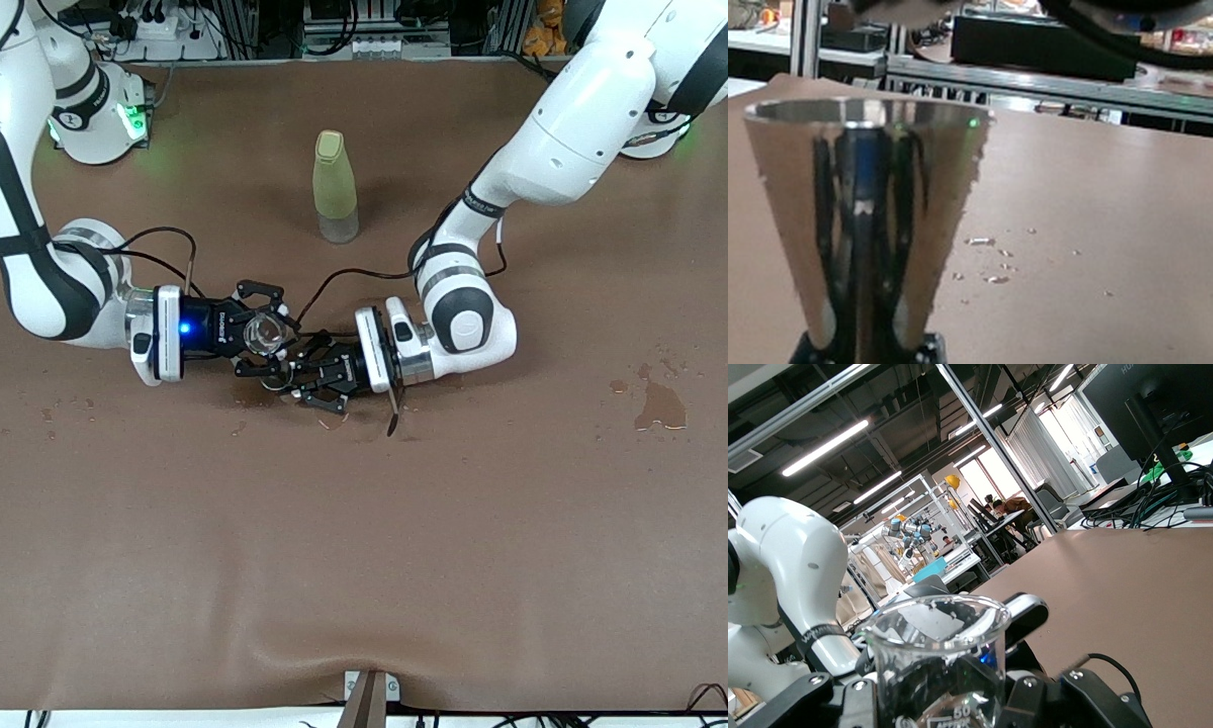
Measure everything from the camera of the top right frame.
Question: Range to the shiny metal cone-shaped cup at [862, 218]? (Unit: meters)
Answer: 0.107

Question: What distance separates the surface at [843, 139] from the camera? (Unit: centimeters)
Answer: 10.2

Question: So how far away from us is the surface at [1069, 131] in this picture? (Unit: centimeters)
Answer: 108.2

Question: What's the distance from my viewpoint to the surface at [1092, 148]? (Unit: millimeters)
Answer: 971

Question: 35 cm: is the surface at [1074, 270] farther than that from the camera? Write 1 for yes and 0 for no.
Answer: 1

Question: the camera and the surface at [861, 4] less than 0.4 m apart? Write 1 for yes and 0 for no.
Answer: 1

